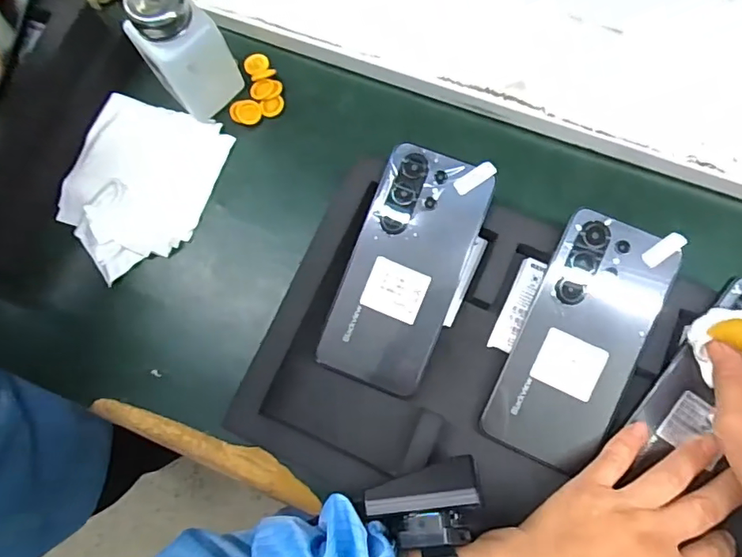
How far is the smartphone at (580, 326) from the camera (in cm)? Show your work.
Edges: (633, 226), (530, 456)
True size across the view ≈ 16.9 cm
Size in the image = √((633 − 530)² + (456 − 226)²) = 252 px
Focal length ≈ 520 px
Distance = focal length × true size / size in the image = 520 × 16.9 / 252 = 34.9 cm
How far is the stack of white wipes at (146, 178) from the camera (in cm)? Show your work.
Edges: (184, 112), (106, 284)
True size across the view ≈ 14.8 cm
Size in the image = √((184 − 106)² + (284 − 112)²) = 189 px
Distance = focal length × true size / size in the image = 520 × 14.8 / 189 = 40.7 cm
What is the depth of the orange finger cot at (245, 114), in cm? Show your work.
Edges: (229, 112), (262, 112)
True size across the view ≈ 2.8 cm
Size in the image = 262 − 229 = 33 px
Distance = focal length × true size / size in the image = 520 × 2.8 / 33 = 44.1 cm
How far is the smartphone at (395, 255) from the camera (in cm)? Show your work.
Edges: (448, 156), (361, 382)
True size across the view ≈ 17.0 cm
Size in the image = √((448 − 361)² + (382 − 156)²) = 242 px
Distance = focal length × true size / size in the image = 520 × 17.0 / 242 = 36.5 cm
